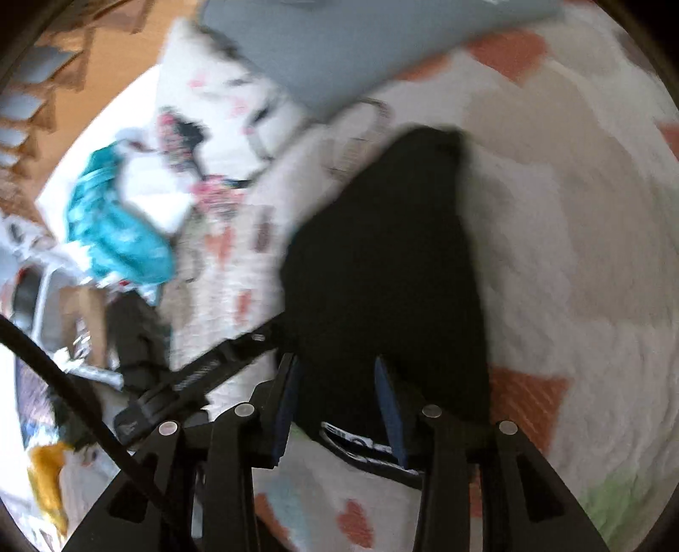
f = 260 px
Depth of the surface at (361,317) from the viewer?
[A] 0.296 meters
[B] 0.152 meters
[B] 0.152 meters
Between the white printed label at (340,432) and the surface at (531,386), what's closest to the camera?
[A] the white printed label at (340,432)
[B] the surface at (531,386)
[B] the surface at (531,386)
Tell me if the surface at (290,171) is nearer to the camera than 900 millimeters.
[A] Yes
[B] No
[A] Yes
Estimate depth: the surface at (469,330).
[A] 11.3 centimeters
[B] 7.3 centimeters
[A] 11.3 centimeters
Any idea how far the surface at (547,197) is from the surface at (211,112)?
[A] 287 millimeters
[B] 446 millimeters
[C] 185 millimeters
[B] 446 millimeters
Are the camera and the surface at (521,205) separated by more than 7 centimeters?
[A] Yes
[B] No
[A] Yes
